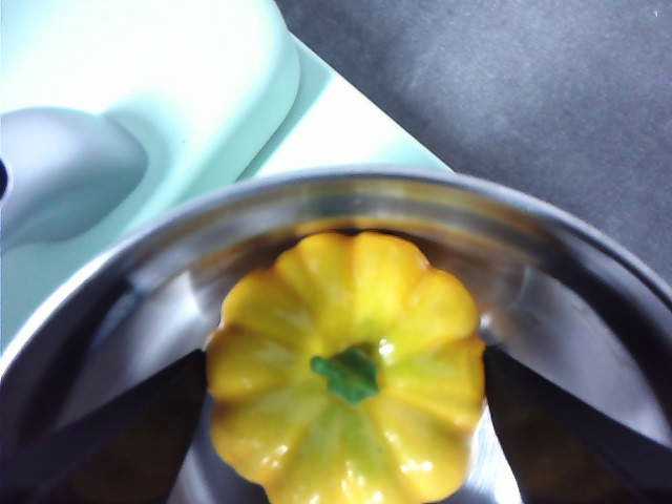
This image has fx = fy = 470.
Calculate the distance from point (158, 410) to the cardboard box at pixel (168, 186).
I don't see the cardboard box anywhere in the frame.
The yellow-orange pumpkin at pixel (347, 368) to point (494, 17), how far?
0.195 meters
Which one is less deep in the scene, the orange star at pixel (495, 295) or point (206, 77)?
I don't see an orange star.
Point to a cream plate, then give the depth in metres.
I don't see a cream plate.
